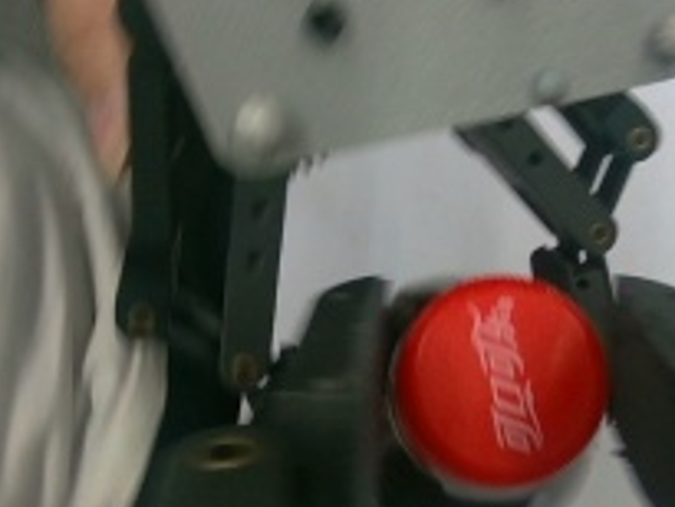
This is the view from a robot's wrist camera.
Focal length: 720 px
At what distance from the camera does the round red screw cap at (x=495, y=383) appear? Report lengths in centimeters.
9.2 centimetres
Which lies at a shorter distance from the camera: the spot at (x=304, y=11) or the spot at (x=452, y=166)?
the spot at (x=304, y=11)
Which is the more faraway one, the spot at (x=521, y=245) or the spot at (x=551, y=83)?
the spot at (x=521, y=245)
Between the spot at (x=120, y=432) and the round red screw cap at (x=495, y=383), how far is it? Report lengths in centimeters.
26.0 centimetres
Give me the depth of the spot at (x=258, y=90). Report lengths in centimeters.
11.5 centimetres
